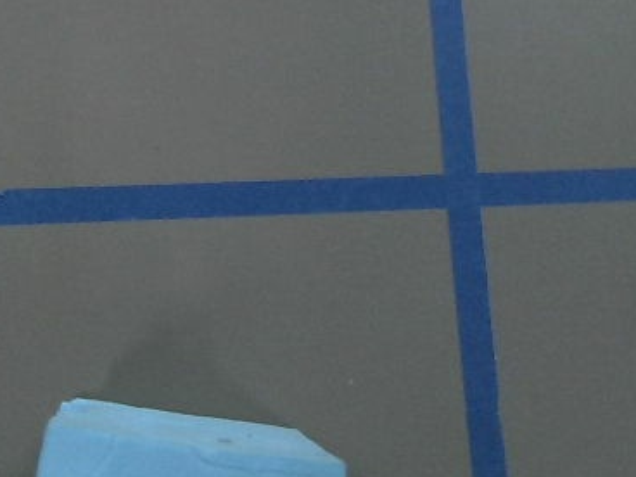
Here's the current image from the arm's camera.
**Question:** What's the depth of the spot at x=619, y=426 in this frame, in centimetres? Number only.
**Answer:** 24.7

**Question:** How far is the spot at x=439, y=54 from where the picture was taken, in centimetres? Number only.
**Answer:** 24.5

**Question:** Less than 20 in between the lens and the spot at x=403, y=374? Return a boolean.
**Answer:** true

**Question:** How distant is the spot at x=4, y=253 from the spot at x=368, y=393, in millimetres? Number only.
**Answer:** 109

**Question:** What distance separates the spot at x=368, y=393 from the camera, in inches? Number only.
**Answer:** 9.1

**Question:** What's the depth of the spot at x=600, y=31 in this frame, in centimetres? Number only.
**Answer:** 25.6

